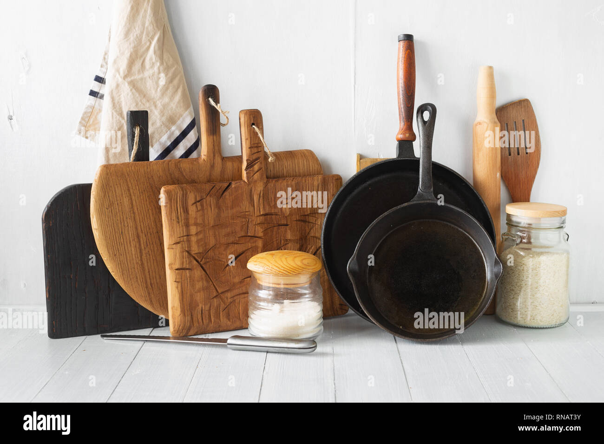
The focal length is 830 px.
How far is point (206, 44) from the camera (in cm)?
128.8
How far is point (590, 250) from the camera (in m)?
1.337
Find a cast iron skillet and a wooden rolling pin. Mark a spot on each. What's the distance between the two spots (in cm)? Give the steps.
Cast iron skillet: pixel (388, 188), depth ≈ 126.5 cm
Wooden rolling pin: pixel (487, 150), depth ≈ 127.8 cm
Offset in the image plane ≈ 16.4 cm
Depth offset = 127.8 - 126.5 = 1.3 cm
Total distance = √(offset in the image plane² + depth offset²) = √(16.4² + 1.3²) = 16.5 cm
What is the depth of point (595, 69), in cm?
129.7
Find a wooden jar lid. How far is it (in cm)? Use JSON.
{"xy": [284, 267], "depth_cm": 116.8}
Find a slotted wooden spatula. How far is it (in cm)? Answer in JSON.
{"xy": [519, 148], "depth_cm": 129.9}
